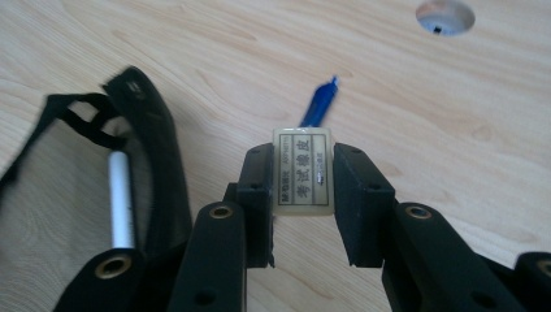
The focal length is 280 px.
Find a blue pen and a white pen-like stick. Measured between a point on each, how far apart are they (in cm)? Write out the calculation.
Blue pen: pixel (324, 95), depth ≈ 22.0 cm
White pen-like stick: pixel (120, 168), depth ≈ 21.1 cm
Offset in the image plane ≈ 16.4 cm
Depth offset = 22.0 − 21.1 = 0.9 cm
Distance = √(offset in the image plane² + depth offset²) = √(16.4² + 0.9²) = 16.4 cm
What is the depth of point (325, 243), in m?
0.179
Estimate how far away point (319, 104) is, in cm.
21.7
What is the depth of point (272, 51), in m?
0.257
